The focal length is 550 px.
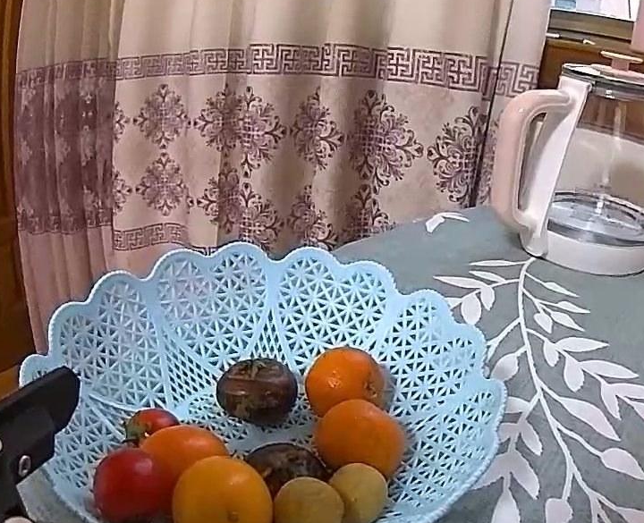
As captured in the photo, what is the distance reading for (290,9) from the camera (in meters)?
0.817

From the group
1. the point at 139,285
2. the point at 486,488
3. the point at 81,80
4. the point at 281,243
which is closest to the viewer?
the point at 486,488

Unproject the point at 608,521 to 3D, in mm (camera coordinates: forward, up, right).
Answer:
(202, -115, 126)

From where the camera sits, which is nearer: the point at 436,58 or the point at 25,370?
the point at 25,370

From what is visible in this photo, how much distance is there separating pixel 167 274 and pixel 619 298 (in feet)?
1.140

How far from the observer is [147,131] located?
1.211 meters

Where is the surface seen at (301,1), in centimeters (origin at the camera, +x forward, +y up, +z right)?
(81.6, 41.6, -5.5)

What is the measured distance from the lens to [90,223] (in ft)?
4.679

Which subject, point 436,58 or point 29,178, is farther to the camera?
point 29,178

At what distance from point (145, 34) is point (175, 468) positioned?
3.807 ft

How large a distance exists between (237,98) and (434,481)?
0.959 meters

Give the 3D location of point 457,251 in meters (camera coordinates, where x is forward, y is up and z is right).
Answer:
(0.480, 0.010, 0.119)

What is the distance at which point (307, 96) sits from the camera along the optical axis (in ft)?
2.839

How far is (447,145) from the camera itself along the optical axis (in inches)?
28.50

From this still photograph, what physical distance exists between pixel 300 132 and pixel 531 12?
40.0 centimetres

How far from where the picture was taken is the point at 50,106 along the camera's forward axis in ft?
4.268

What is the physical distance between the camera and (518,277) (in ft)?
1.419

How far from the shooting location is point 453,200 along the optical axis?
74.2cm

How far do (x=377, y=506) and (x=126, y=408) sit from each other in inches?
5.43

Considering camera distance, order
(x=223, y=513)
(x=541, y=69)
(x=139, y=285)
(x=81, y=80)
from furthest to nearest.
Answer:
(x=81, y=80) > (x=541, y=69) > (x=139, y=285) > (x=223, y=513)

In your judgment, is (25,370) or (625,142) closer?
(25,370)

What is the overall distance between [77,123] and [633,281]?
1.347 metres

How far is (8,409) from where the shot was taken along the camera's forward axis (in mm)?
118
